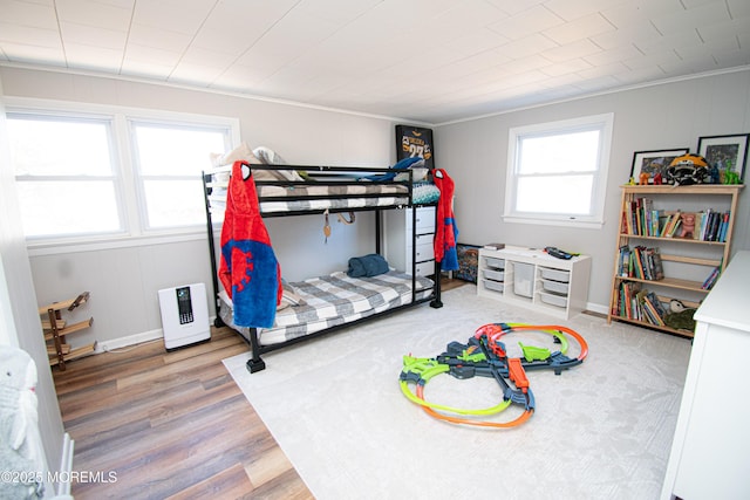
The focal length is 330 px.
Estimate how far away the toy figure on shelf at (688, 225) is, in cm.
297.1
